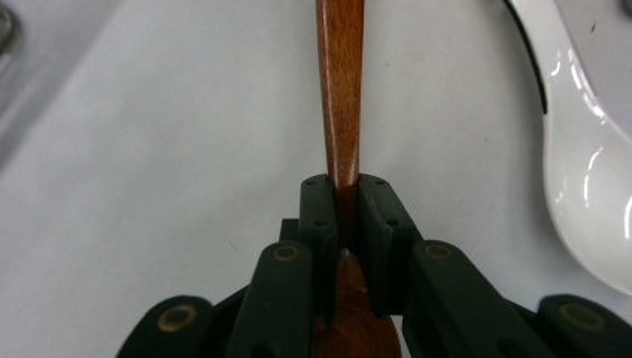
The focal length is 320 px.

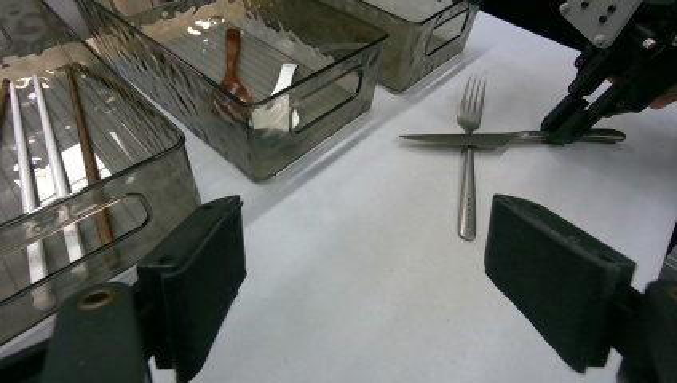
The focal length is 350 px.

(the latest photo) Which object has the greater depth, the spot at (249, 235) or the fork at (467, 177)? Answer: the fork at (467, 177)
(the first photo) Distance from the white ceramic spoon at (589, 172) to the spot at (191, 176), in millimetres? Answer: 141 millimetres
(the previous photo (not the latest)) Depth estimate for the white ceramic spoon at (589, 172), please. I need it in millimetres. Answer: 110 millimetres
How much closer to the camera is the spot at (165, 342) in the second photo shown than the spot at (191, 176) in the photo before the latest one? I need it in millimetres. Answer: 53 millimetres
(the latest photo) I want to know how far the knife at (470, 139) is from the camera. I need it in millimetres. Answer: 321 millimetres
